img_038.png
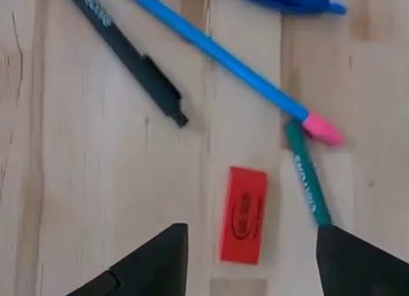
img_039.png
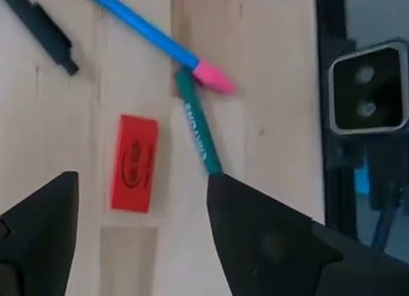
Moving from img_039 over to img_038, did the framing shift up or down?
up

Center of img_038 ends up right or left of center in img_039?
left

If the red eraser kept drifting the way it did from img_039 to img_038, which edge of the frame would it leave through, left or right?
right

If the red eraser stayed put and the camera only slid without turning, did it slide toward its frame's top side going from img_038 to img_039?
no

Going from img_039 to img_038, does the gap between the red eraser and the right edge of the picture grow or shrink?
shrink

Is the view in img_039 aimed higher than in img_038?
no

